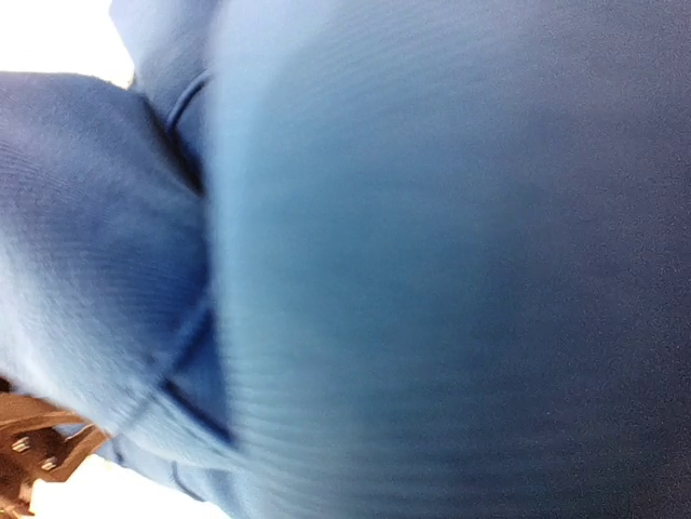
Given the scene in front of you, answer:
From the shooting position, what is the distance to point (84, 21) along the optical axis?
301 mm

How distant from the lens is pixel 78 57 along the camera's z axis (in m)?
0.360

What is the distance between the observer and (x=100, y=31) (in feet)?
1.063

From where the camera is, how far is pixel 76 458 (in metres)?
0.135

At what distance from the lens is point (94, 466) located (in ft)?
0.886
